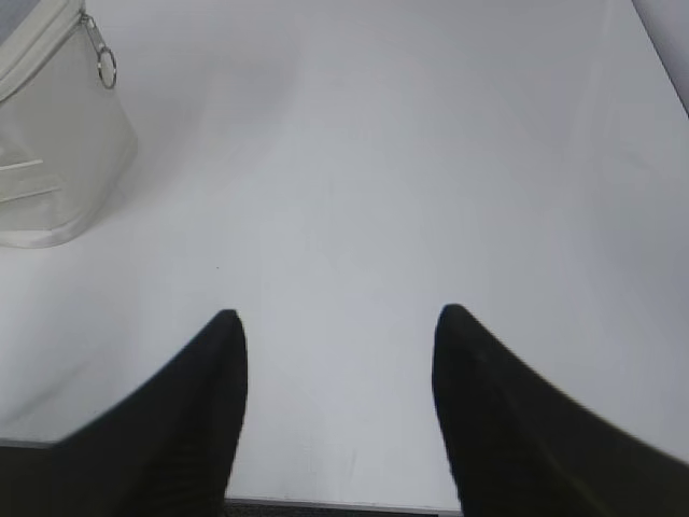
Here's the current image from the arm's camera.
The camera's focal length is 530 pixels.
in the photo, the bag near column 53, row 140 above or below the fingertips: above
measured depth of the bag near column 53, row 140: 35.8cm
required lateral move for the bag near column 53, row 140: left
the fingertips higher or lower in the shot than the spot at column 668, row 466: higher
